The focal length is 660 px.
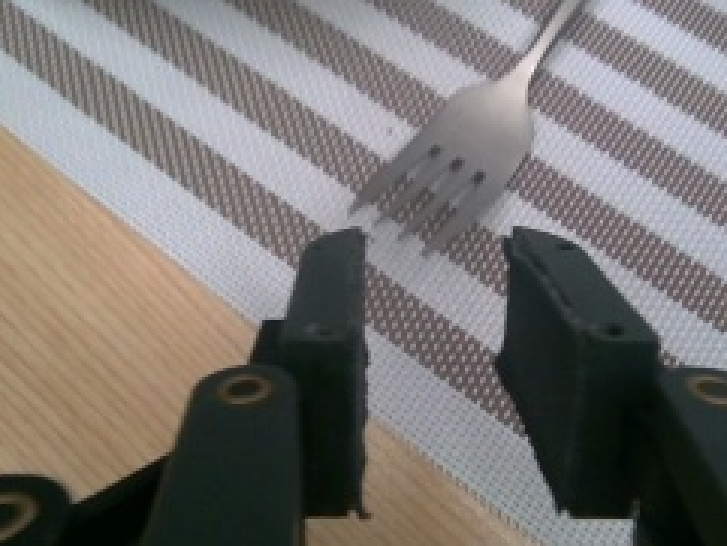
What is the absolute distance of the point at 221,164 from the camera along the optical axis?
153 mm

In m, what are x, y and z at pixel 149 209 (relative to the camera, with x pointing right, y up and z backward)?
(-0.048, 0.014, -0.149)

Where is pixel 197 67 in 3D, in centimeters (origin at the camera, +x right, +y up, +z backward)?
(-4.1, 5.1, -16.1)

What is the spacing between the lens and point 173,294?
0.144 m

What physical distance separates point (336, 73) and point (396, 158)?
28 mm

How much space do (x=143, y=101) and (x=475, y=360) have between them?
3.91 inches

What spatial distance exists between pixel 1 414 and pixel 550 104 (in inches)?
5.58

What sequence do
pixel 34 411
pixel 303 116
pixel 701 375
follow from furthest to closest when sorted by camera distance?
pixel 303 116
pixel 34 411
pixel 701 375

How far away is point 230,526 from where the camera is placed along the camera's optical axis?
0.051 meters

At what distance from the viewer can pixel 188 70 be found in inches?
6.33

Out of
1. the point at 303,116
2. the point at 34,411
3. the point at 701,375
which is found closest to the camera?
the point at 701,375

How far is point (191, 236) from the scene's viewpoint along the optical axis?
5.81 inches

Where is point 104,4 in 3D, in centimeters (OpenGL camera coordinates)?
(-6.7, 6.9, -16.7)

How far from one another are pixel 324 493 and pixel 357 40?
0.400ft

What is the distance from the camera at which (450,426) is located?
0.137 meters

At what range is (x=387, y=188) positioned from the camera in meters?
0.152

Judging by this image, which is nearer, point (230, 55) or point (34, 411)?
point (34, 411)

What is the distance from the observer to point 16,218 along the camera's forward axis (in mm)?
148

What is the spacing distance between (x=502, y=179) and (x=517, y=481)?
0.067m

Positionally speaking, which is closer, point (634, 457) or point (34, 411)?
point (634, 457)

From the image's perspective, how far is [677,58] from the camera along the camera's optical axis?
16.5 cm

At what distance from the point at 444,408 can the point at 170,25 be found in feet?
0.380
